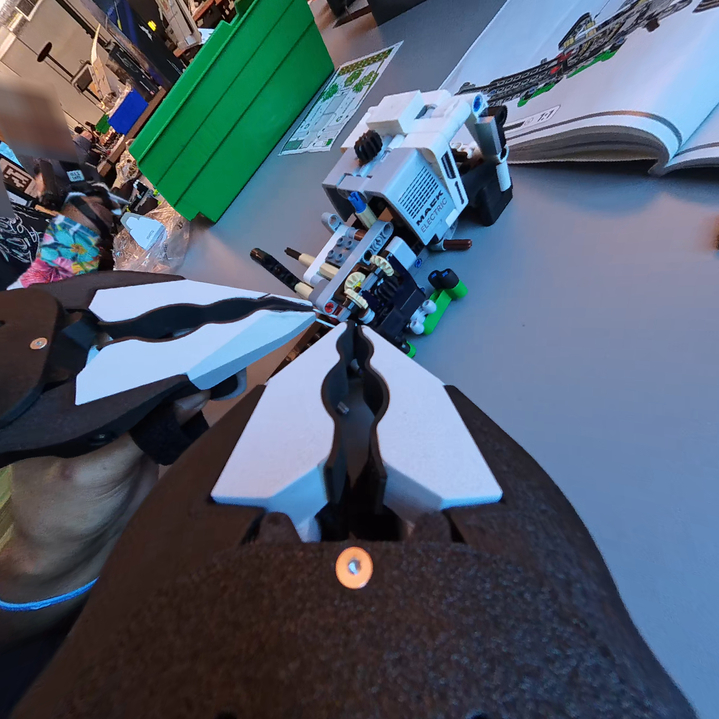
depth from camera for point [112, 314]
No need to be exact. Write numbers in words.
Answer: Fourteen centimetres
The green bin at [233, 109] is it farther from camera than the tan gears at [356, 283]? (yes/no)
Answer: Yes
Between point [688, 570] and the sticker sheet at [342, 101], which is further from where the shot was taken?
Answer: The sticker sheet at [342, 101]
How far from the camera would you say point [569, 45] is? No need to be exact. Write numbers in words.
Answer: Eighteen centimetres
